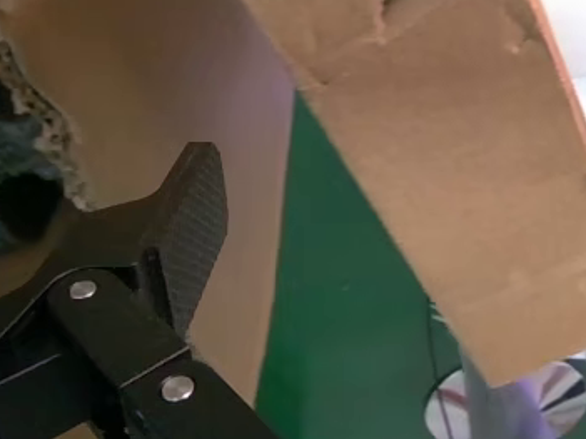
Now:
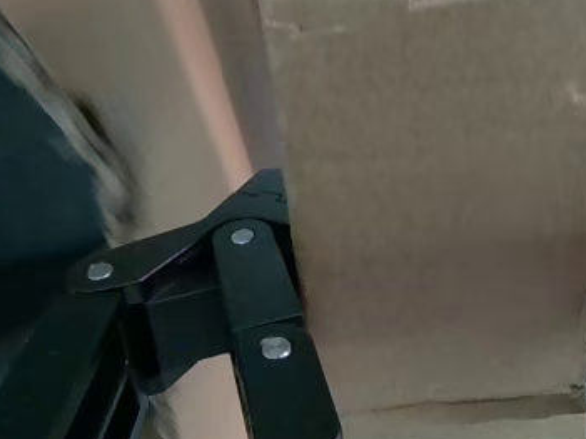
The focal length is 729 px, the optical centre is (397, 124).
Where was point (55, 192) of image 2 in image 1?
out of view
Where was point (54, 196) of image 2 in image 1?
out of view
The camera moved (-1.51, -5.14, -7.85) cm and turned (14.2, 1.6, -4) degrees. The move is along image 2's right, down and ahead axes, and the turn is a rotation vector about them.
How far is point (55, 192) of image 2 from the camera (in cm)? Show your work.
In image 1: out of view, so can't triangulate
Estimated depth ≈ 50.3 cm
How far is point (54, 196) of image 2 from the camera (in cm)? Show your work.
In image 1: out of view, so can't triangulate
Estimated depth ≈ 50.4 cm
